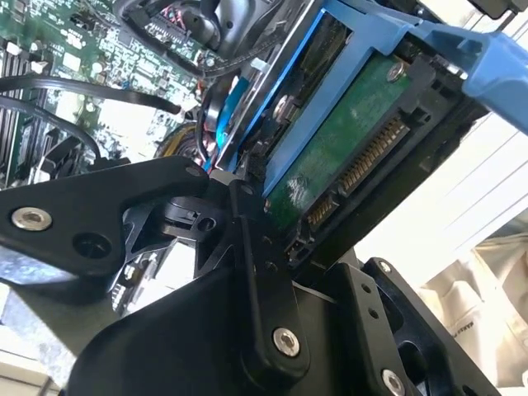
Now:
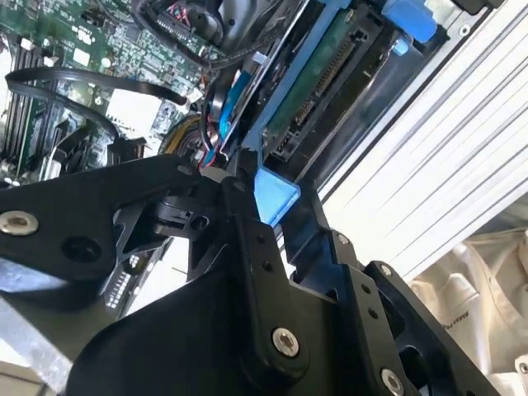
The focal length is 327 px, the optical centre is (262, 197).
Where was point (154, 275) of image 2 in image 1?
[147, 292]
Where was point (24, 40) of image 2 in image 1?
[10, 44]
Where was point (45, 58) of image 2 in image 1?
[33, 63]
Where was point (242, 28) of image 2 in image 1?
[240, 31]
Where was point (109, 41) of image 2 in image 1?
[100, 45]
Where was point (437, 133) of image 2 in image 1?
hidden
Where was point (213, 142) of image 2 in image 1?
[209, 151]
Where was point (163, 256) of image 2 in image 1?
[157, 273]
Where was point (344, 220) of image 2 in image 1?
hidden
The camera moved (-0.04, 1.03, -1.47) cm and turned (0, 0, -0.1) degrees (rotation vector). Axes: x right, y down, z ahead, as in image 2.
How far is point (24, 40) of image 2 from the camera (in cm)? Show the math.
Match in image 1: (10, 44)
Lens distortion: small
Corrected for the turn = (10, 44) rotated by (0, 0, 0.1) degrees = (10, 44)
Parallax in x = 10 - 24 = -14 px
Pixels from centre = 10 - 262 = -252 px
Depth = (focal length * move right - pixels from centre * move ahead) / parallax = (327 * (-0.04) - (-252) * (-1.47)) / (-14) = (-13.08 - 370.44) / (-14) = -383.52 / (-14) = 27.4 cm
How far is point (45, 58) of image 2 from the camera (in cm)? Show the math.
Match in image 1: (33, 63)
Lens distortion: small
Corrected for the turn = (33, 63) rotated by (0, 0, 0.1) degrees = (33, 63)
Parallax in x = 33 - 45 = -12 px
Pixels from centre = 33 - 262 = -229 px
Depth = (focal length * move right - pixels from centre * move ahead) / parallax = (327 * (-0.04) - (-229) * (-1.47)) / (-12) = (-13.08 - 336.63) / (-12) = -349.71 / (-12) = 29.1 cm
